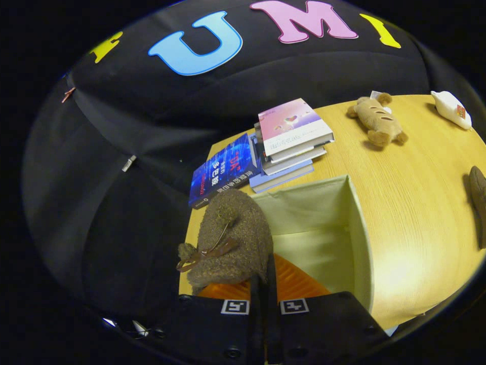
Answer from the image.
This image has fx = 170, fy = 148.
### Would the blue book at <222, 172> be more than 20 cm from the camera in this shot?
Yes.

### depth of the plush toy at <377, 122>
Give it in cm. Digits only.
28.0

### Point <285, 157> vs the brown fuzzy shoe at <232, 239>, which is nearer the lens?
brown fuzzy shoe at <232, 239>

